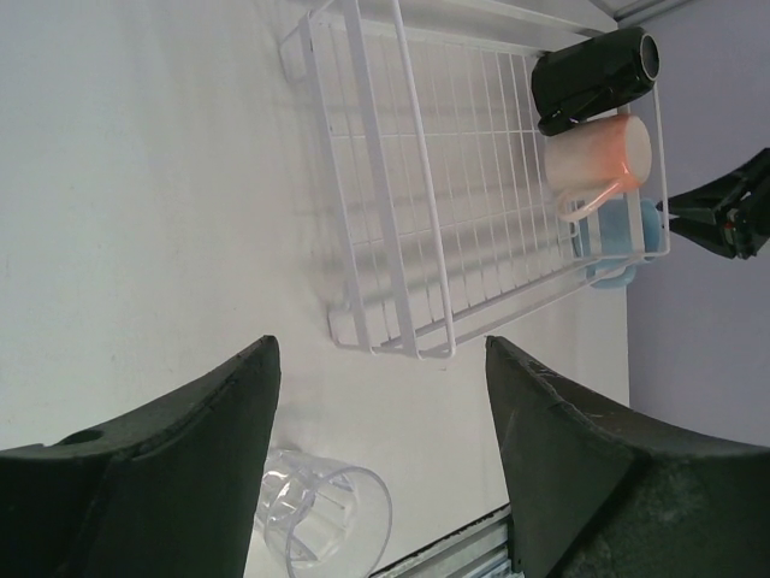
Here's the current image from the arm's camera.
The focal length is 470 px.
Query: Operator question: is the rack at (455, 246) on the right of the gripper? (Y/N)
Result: Y
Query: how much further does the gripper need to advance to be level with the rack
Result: Roughly 0.280 meters.
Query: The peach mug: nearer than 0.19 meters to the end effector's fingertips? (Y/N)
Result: N
